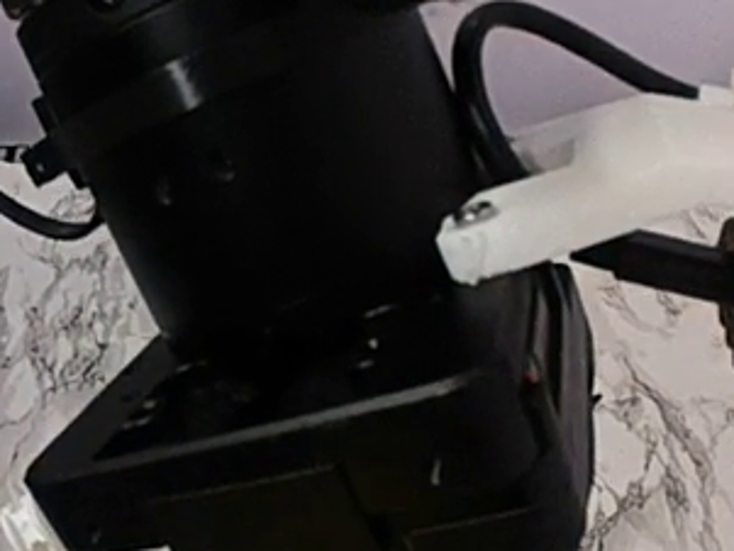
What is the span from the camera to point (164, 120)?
100 mm

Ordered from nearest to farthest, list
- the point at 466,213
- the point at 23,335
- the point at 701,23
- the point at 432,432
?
1. the point at 432,432
2. the point at 466,213
3. the point at 23,335
4. the point at 701,23

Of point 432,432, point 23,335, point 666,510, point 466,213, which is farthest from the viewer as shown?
point 23,335

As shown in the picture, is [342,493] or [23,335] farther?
[23,335]

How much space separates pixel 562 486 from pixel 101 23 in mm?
78

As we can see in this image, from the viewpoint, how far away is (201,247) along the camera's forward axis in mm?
107

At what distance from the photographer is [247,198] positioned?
103mm

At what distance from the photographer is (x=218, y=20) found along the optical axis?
0.318ft

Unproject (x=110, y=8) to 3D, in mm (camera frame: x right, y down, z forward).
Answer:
(-31, -34, 98)

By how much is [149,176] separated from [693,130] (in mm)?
70

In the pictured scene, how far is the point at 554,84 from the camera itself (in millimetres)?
698

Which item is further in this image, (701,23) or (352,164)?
(701,23)

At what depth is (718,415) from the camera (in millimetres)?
502

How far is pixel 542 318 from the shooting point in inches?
4.18

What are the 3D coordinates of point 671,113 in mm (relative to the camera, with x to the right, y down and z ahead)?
(40, -21, 104)

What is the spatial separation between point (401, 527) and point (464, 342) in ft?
0.076

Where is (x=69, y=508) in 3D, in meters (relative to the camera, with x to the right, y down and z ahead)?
(-0.037, 0.029, 0.097)

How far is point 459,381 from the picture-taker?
83mm

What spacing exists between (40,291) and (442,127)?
0.450 m

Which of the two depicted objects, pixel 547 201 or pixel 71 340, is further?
pixel 71 340

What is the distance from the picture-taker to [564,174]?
10.4 centimetres

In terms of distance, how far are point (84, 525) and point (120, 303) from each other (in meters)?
0.427
